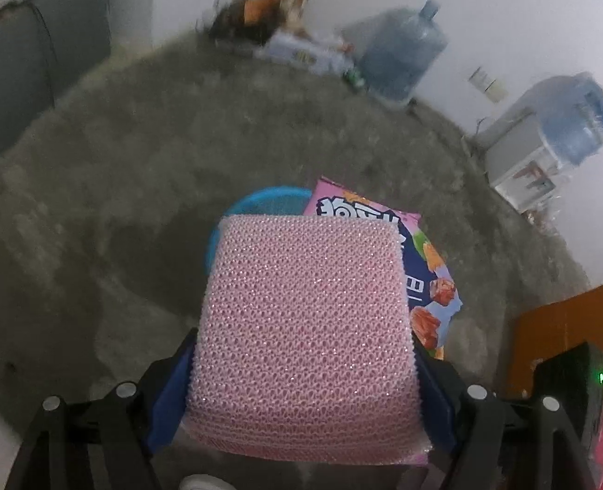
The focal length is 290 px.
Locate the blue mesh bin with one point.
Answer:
(260, 200)

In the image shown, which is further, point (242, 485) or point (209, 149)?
point (209, 149)

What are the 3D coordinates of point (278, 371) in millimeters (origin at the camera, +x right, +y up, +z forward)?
(-7, -40, 85)

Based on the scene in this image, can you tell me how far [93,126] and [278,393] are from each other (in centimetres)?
88.5

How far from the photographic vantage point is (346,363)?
86 millimetres

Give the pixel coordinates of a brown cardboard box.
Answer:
(567,333)

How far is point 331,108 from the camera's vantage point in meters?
0.91

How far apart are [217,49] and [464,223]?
1121 mm

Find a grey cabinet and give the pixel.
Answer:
(27, 68)

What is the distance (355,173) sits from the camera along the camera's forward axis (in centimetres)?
80.7

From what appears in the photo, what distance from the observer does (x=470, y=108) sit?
3.502 ft

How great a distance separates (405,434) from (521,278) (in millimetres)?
1220

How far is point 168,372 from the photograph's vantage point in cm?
7.7

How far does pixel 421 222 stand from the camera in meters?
0.82

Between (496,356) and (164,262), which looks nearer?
(164,262)

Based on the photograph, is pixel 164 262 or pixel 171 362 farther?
pixel 164 262

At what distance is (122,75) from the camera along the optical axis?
714 mm

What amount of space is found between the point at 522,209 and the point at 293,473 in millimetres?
1418

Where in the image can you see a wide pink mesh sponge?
(307,329)

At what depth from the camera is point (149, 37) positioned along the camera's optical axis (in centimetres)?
75.0

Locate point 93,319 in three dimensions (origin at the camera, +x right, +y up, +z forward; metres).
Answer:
(-0.421, -0.145, 0.454)
